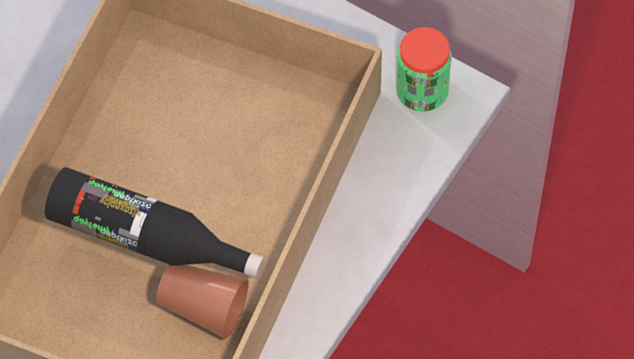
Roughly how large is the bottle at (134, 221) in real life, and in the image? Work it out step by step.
Real span: about 30.7 cm
Opposite edges: (49, 190), (262, 268)
Span in pixels = sqrt((262 - 49)^2 + (268 - 190)^2) = 227 px
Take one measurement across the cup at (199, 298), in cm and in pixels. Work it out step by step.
Real span: about 7.2 cm
Opposite edges: (189, 319), (213, 271)
Span in pixels = sqrt((213 - 189)^2 + (319 - 271)^2) = 54 px
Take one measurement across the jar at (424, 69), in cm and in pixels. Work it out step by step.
Real span: about 7.3 cm
Opposite edges: (397, 68), (450, 70)
Span in pixels = sqrt((450 - 397)^2 + (70 - 68)^2) = 53 px
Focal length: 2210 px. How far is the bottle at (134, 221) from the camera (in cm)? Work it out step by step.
Distance = focal length * real span / span in pixels = 2210 * 30.7 / 227 = 298.9 cm
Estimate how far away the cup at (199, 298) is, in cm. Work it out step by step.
Distance = focal length * real span / span in pixels = 2210 * 7.2 / 54 = 294.7 cm
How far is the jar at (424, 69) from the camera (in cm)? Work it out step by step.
Distance = focal length * real span / span in pixels = 2210 * 7.3 / 53 = 304.4 cm
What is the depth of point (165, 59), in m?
3.220
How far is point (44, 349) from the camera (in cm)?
300.4
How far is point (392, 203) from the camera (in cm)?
310.8
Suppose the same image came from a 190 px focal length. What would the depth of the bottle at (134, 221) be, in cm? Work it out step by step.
Distance = focal length * real span / span in pixels = 190 * 30.7 / 227 = 25.7 cm
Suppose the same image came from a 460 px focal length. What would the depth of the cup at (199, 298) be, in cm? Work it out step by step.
Distance = focal length * real span / span in pixels = 460 * 7.2 / 54 = 61.3 cm
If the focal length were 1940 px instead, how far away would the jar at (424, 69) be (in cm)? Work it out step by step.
Distance = focal length * real span / span in pixels = 1940 * 7.3 / 53 = 267.2 cm
